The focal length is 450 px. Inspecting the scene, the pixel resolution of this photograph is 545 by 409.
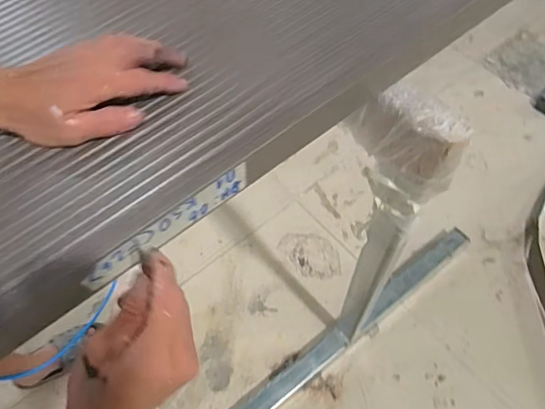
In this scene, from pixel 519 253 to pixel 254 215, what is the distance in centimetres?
72.3

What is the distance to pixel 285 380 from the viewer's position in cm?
101.4

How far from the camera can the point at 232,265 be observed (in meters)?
1.226

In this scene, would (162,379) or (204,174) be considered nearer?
(162,379)

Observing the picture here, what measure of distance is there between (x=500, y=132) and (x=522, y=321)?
61.2 centimetres

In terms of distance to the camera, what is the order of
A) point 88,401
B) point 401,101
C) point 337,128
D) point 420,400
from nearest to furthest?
point 88,401 < point 401,101 < point 420,400 < point 337,128

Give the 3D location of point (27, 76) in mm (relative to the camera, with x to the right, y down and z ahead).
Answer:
(-196, -102, 348)

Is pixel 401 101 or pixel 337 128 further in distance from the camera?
pixel 337 128

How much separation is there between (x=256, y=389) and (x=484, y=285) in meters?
0.659

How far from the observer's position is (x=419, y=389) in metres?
1.062

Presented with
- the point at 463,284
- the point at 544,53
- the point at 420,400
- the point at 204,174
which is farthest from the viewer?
the point at 544,53

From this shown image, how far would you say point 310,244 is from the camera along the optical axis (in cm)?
125.0

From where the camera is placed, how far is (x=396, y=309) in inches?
45.48

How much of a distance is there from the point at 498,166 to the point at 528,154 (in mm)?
113

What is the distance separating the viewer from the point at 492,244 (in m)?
1.267

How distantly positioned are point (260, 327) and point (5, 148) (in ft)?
2.827

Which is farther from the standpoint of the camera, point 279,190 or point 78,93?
point 279,190

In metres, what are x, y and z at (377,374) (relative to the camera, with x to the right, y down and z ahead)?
(0.248, 0.403, 1.076)

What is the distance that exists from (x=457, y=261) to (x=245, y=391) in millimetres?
656

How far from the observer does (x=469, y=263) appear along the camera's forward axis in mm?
1239

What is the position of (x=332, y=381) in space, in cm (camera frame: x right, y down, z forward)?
(13.9, 41.6, 106.3)

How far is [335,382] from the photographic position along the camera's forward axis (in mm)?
1061

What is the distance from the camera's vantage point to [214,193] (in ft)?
1.179
